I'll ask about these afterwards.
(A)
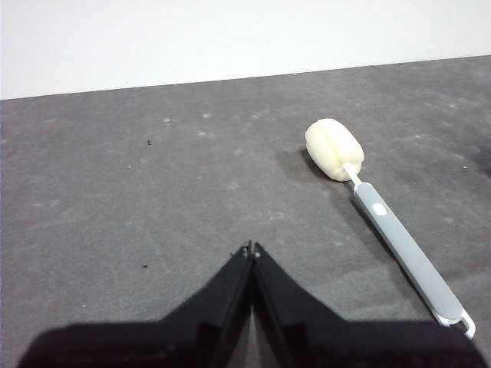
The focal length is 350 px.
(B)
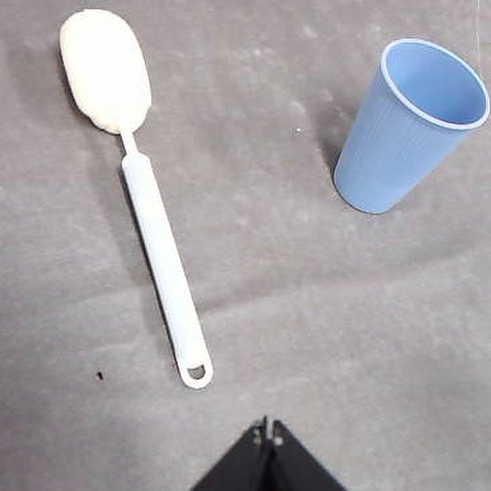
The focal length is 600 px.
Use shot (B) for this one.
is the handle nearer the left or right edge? Left.
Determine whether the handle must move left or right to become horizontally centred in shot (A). Left.
